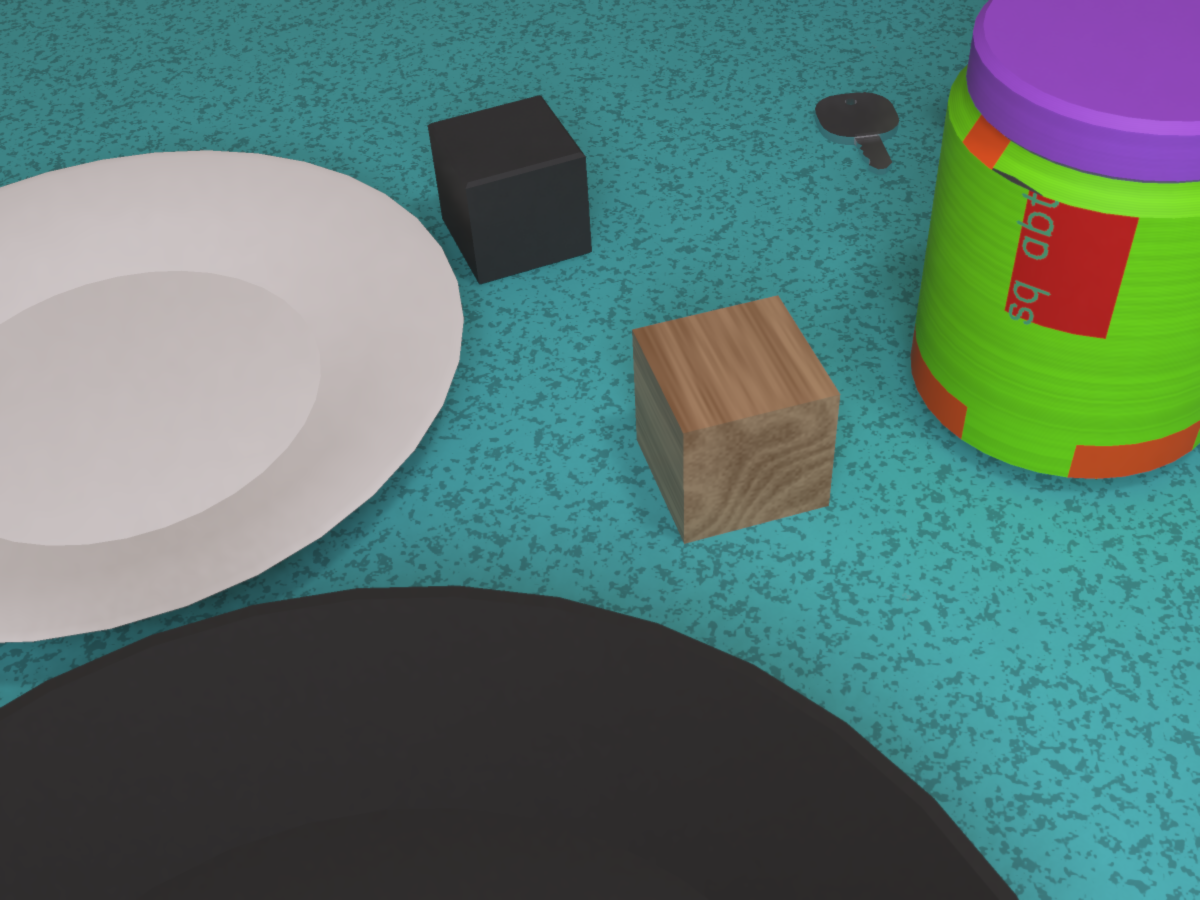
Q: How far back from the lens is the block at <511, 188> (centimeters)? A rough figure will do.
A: 40 cm
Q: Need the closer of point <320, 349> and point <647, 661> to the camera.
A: Point <647, 661>
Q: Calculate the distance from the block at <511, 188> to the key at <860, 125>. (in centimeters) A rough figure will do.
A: 14 cm
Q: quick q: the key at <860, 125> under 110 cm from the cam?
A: Yes
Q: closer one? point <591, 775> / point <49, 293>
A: Point <591, 775>
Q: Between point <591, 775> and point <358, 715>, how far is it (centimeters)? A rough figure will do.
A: 5 cm
